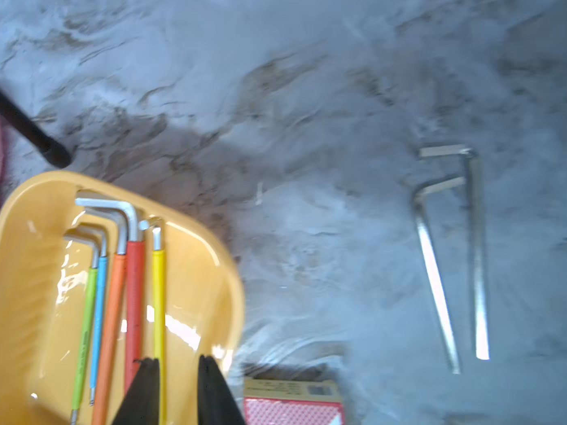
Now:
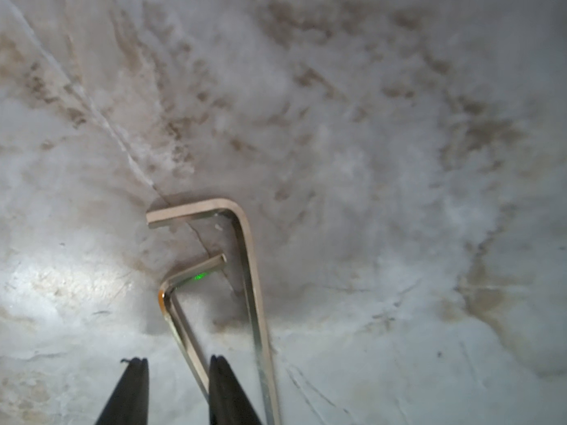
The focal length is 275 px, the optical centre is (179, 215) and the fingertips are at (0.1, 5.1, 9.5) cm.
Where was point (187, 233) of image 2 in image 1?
[437, 165]
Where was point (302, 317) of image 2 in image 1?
[507, 231]
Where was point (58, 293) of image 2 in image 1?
[349, 193]
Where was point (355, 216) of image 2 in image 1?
[549, 166]
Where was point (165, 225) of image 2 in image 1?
[425, 159]
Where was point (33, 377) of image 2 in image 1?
[313, 248]
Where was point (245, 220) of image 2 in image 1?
[475, 161]
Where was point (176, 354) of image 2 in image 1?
[414, 245]
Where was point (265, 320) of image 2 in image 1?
[483, 229]
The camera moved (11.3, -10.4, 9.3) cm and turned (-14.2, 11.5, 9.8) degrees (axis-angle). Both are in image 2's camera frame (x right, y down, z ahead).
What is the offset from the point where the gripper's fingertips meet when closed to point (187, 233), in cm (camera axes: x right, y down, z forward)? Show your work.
In image 1: (437, 165)
Lens distortion: small
With the camera's turn undone = (437, 165) rotated by (14.2, -11.5, -9.8) degrees = (350, 66)
Disparity in y = 66 − 233 = -167 px
Pixels from centre = 66 − 215 = -149 px
Depth = (focal length × move down − pixels from centre × move ahead) ÷ disparity = (275 × (-10.4) − (-149) × 9.3) ÷ (-167) = (-2860 − (-1385.7)) ÷ (-167) = -1474.3 ÷ (-167) = 8.8 cm
Right of the camera = (x − centre x) × depth ÷ focal length = (187 − 179) × 8.8 ÷ 275 = 0.3 cm
Down from the camera = (y − centre y) × depth ÷ focal length = (233 − 215) × 8.8 ÷ 275 = 0.6 cm
Offset = (right, down, depth) − fingertips = (0.3, 0.6, 8.8) − (0.1, 5.1, 9.5) = (0.2, -4.5, -0.7) cm
Between the fingers? no
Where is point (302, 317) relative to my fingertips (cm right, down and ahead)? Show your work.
In image 1: (507, 231)
Lens distortion: small
With the camera's turn undone = (507, 231) rotated by (14.2, -11.5, -9.8) degrees = (400, 122)
Disparity in y = 122 − 317 = -195 px
Pixels from centre = 122 − 215 = -93 px
Depth = (focal length × move down − pixels from centre × move ahead) ÷ disparity = (275 × (-10.4) − (-93) × 9.3) ÷ (-195) = (-2860 − (-864.9)) ÷ (-195) = -1995.1 ÷ (-195) = 10.2 cm
Right of the camera ≈ 4.6 cm
Down from the camera ≈ 3.6 cm
Offset = (right, down, depth) − fingertips = (4.6, 3.6, 10.2) − (0.1, 5.1, 9.5) = (4.5, -1.5, 0.7) cm
Between the fingers? maybe
